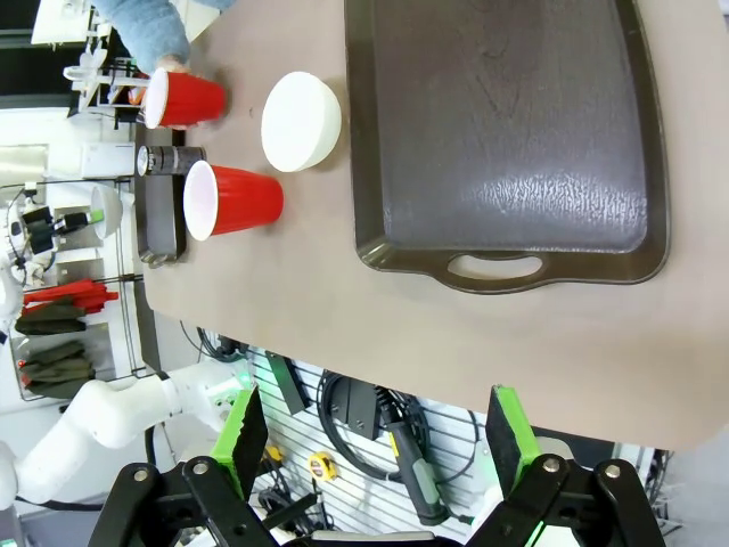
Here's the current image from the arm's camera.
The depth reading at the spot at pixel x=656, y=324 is 25.2cm.
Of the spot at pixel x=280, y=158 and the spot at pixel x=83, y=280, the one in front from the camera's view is the spot at pixel x=280, y=158.
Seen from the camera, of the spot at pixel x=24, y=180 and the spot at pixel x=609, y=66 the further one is the spot at pixel x=24, y=180.
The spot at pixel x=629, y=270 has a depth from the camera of 24.9cm.
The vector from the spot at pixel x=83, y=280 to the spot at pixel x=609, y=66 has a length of 441.0cm.
